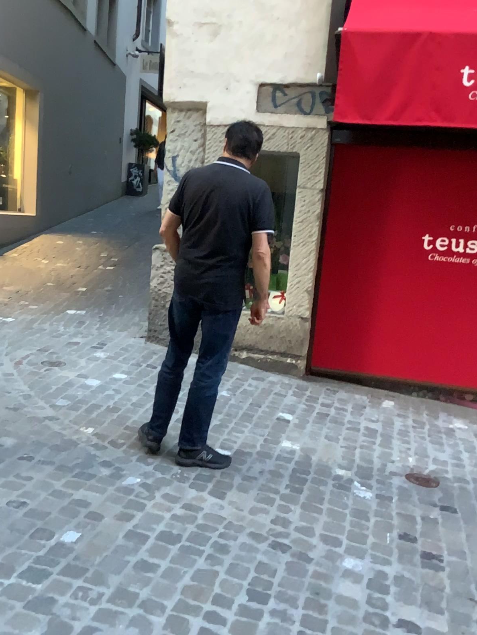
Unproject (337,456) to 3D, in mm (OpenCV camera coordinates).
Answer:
(563, 790, 3633)

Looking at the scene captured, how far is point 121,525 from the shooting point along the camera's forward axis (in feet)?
8.27

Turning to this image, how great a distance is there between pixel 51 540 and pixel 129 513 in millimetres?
384

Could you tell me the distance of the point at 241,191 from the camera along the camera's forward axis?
115 inches

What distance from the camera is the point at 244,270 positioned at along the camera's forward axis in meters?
3.03

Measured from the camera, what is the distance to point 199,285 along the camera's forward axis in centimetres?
306

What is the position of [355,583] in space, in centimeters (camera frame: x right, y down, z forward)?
(44, 99, 240)

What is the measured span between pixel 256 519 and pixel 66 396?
5.46 feet

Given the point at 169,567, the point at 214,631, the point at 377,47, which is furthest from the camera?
the point at 377,47

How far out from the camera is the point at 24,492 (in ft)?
8.74

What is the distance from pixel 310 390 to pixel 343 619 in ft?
8.82

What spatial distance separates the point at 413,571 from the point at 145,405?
198 centimetres

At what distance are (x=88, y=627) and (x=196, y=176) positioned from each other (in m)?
1.93

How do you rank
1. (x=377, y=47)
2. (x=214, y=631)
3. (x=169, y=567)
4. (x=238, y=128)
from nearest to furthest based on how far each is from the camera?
1. (x=214, y=631)
2. (x=169, y=567)
3. (x=238, y=128)
4. (x=377, y=47)

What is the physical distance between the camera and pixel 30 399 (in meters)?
3.79

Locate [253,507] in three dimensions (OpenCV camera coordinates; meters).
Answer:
(0.07, 0.86, 2.88)

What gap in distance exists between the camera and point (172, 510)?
272cm

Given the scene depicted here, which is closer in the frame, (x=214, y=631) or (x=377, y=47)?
(x=214, y=631)

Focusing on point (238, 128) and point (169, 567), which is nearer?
point (169, 567)

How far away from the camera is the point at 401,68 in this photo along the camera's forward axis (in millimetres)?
3961

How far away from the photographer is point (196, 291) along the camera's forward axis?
3087mm

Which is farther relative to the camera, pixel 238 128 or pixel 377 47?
pixel 377 47

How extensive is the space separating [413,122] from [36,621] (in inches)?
132
